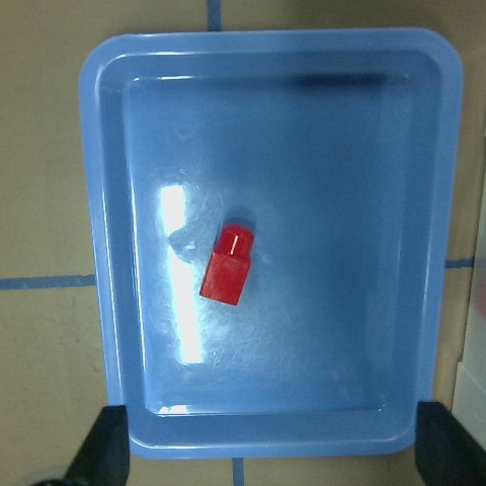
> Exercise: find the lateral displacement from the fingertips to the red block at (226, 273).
left 0.7 inches
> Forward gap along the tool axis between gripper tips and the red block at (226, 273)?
about 7.5 inches
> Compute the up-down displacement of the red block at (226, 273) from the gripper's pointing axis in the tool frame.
up 0.6 inches
